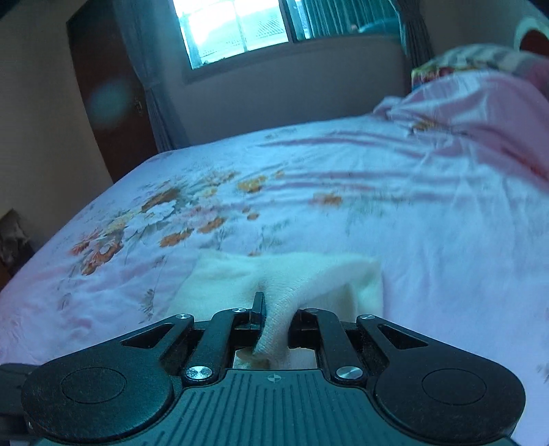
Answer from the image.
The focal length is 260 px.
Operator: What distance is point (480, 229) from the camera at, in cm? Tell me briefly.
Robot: The depth of point (480, 229) is 25.6 cm.
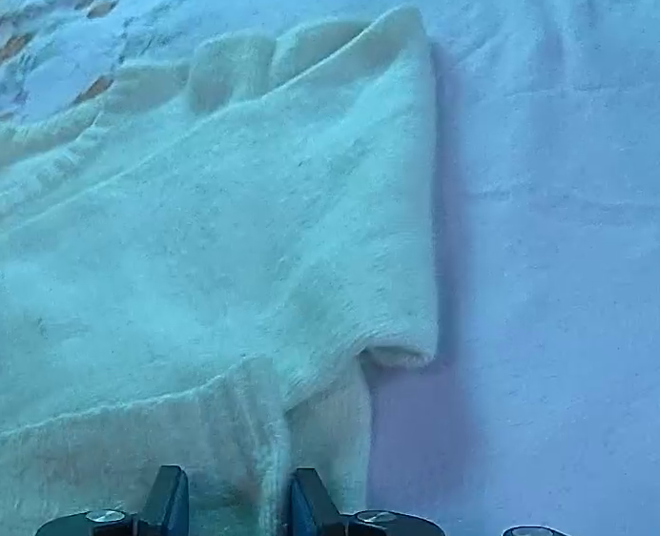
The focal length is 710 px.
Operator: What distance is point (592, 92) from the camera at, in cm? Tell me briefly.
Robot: The depth of point (592, 92) is 23.3 cm.
